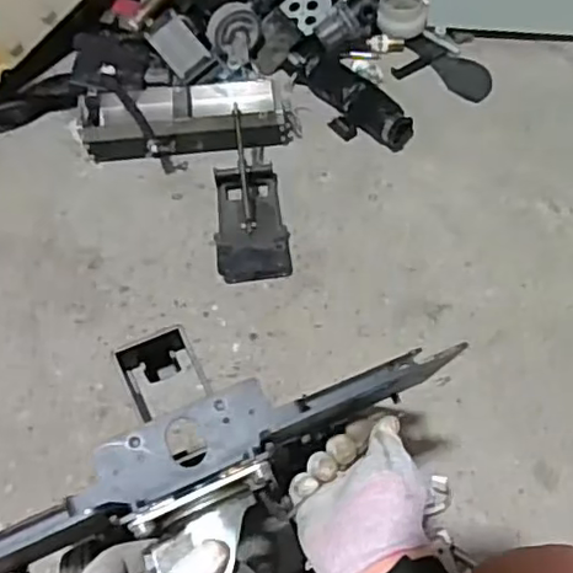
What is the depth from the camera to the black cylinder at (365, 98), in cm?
129.1
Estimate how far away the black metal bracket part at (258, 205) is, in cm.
112.3
